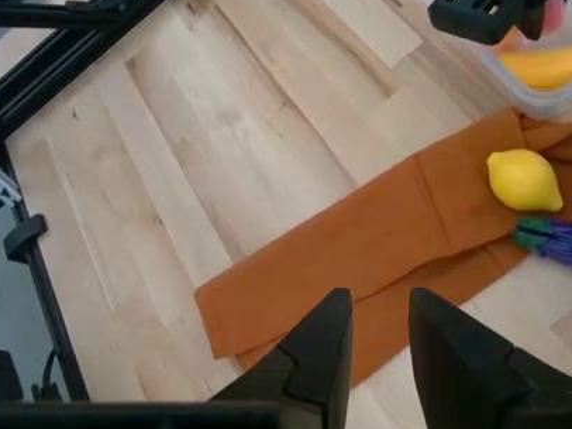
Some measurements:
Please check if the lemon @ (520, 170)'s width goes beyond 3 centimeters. Yes.
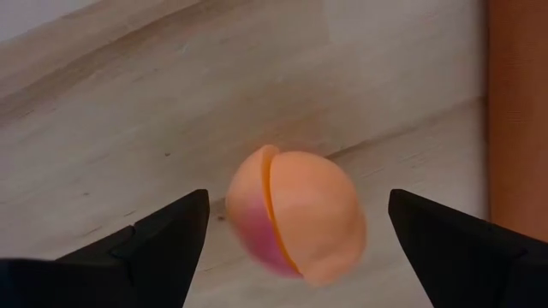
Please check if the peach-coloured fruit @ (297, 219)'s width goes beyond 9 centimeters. No.
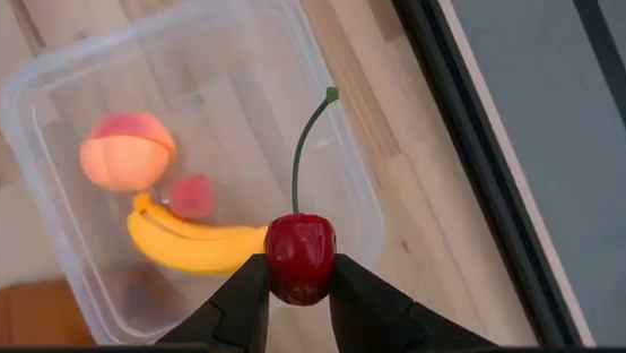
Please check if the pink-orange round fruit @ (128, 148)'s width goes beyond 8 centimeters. No.
